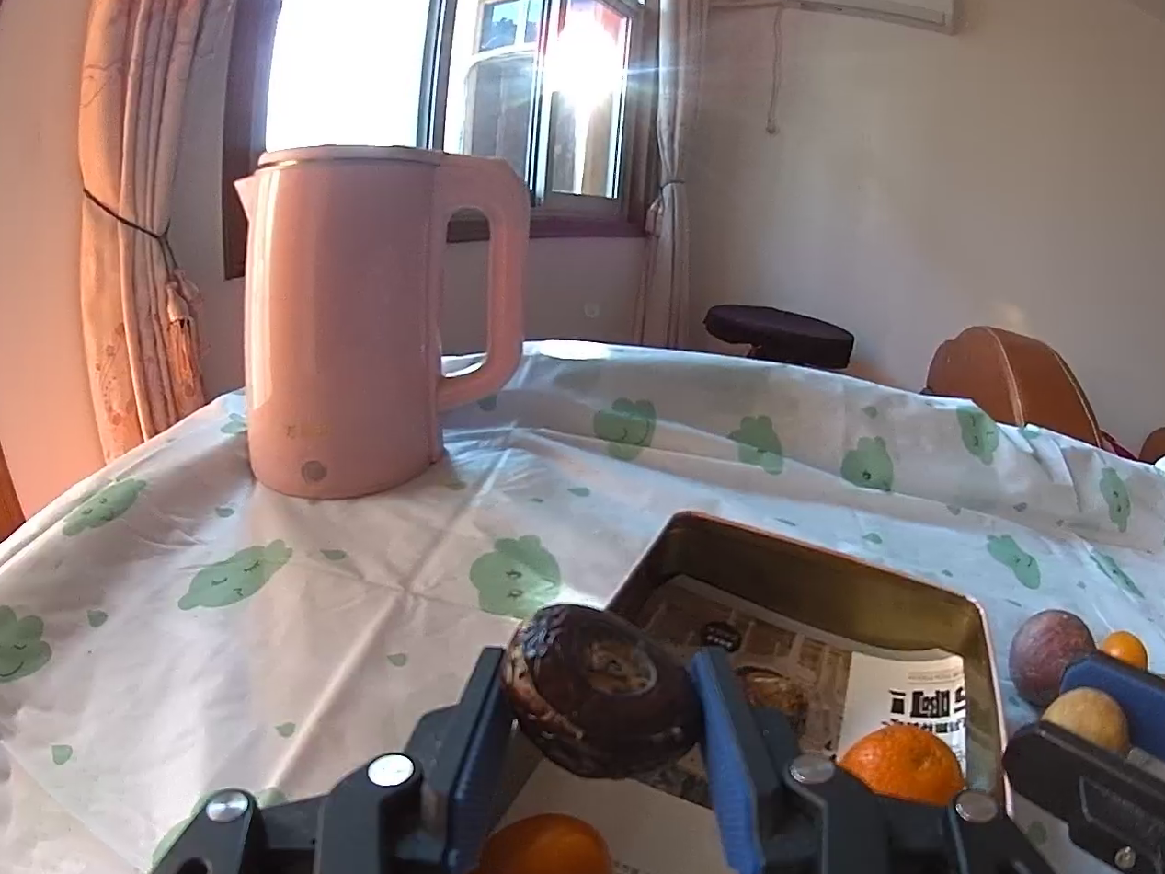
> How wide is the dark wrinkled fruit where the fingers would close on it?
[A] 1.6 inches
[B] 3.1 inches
A
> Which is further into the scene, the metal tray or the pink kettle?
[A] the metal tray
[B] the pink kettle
B
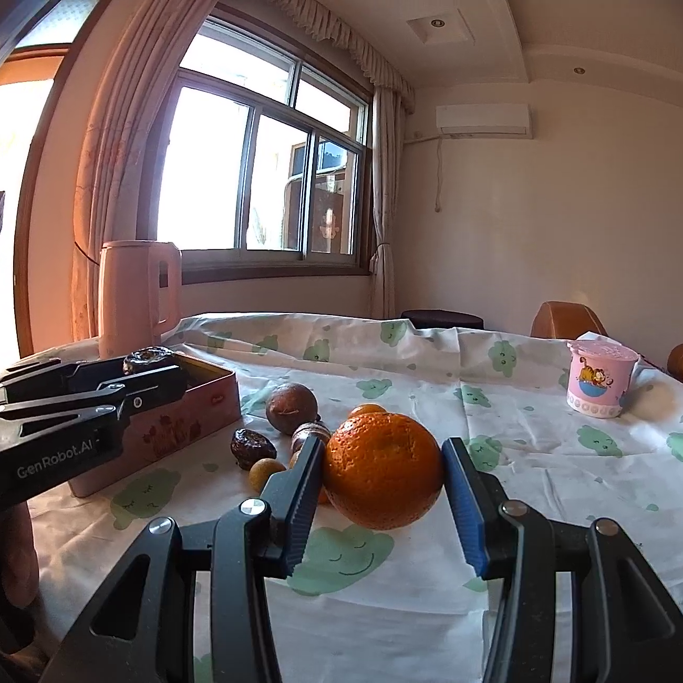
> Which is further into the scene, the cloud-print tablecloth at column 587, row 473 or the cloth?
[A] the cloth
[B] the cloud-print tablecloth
B
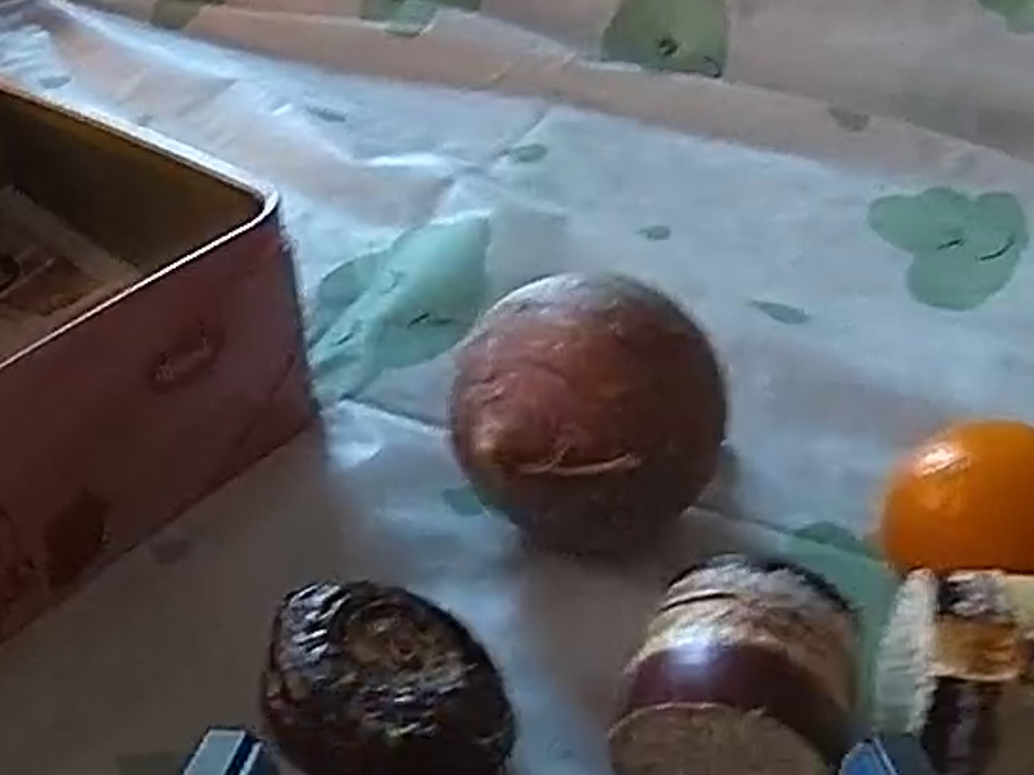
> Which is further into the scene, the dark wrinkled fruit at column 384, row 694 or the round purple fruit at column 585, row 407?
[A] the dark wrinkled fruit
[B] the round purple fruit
B
